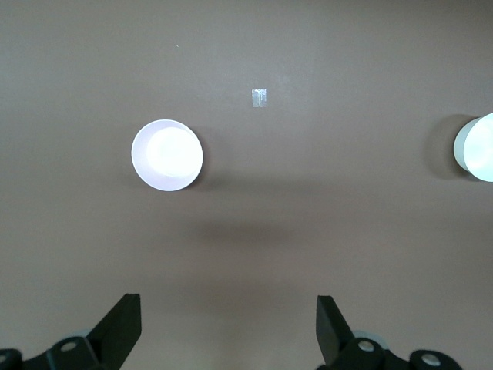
Q1. What's the planar correction from the current tool axis to the pink bowl @ [167, 155], in cm?
A1. left: 13.9 centimetres, up: 8.9 centimetres

Q2. How far in front of the end effector tip, along its axis, is the pink bowl @ [167, 155], in cm?
A2. 38.8 centimetres

